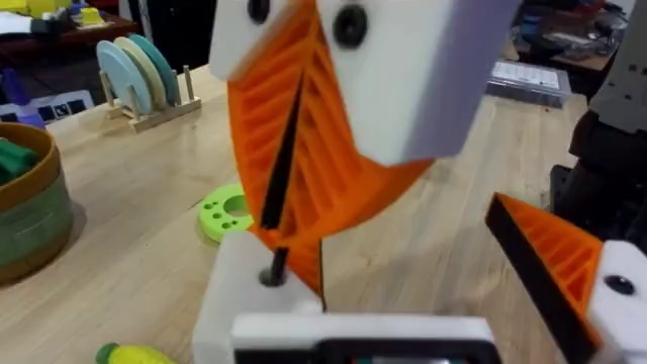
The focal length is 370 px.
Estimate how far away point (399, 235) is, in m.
0.416
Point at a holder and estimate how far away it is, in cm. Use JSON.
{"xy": [166, 115], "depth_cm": 59.3}
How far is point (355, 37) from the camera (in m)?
0.100
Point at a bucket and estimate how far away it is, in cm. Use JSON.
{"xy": [29, 218], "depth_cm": 31.4}
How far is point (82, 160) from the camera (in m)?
0.493
